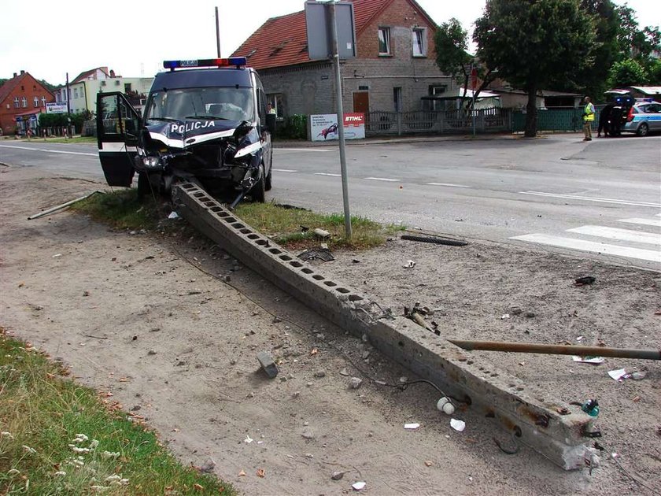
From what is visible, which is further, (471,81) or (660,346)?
(471,81)

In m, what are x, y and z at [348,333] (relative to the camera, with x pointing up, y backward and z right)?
(-0.69, -5.27, 0.14)

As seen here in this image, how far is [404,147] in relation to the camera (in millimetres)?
29672

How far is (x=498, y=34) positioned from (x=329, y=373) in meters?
31.4

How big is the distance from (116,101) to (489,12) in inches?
1074

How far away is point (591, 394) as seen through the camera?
4227mm

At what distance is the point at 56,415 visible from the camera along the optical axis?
3.83 metres

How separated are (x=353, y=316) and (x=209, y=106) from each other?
671 centimetres

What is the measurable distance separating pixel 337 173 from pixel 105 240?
1016cm

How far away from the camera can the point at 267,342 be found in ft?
17.6

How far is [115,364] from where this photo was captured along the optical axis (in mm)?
5051

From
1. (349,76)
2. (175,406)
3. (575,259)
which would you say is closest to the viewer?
(175,406)

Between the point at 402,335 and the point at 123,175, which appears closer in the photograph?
the point at 402,335

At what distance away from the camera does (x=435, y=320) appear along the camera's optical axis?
552 cm

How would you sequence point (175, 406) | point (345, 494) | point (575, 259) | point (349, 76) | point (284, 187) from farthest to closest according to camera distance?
point (349, 76) > point (284, 187) > point (575, 259) > point (175, 406) > point (345, 494)

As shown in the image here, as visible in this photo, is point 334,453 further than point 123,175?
No

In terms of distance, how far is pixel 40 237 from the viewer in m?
9.79

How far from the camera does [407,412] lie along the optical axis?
4.14 meters

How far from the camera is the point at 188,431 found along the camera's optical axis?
4.05 metres

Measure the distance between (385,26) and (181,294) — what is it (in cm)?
3741

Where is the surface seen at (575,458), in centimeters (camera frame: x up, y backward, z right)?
(-110, -342, 128)

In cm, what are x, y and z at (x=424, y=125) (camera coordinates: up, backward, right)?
(763, -4078, 586)

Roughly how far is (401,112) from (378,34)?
5214mm
